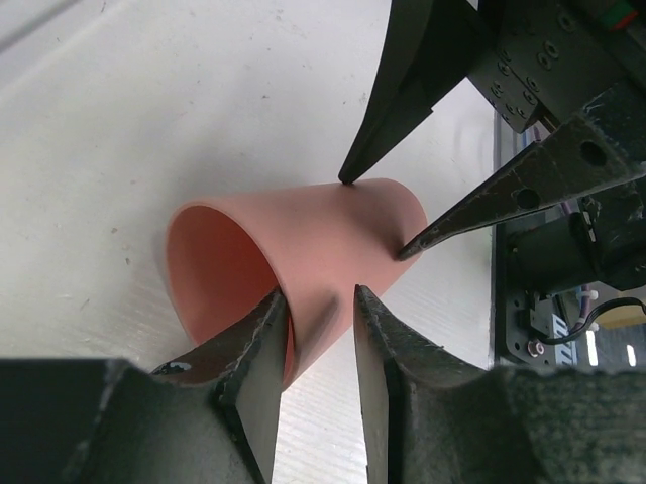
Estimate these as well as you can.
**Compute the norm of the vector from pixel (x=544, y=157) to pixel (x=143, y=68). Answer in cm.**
22.3 cm.

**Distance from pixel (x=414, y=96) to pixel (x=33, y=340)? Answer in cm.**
18.7 cm.

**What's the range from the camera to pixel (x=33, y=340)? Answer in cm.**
16.0 cm.

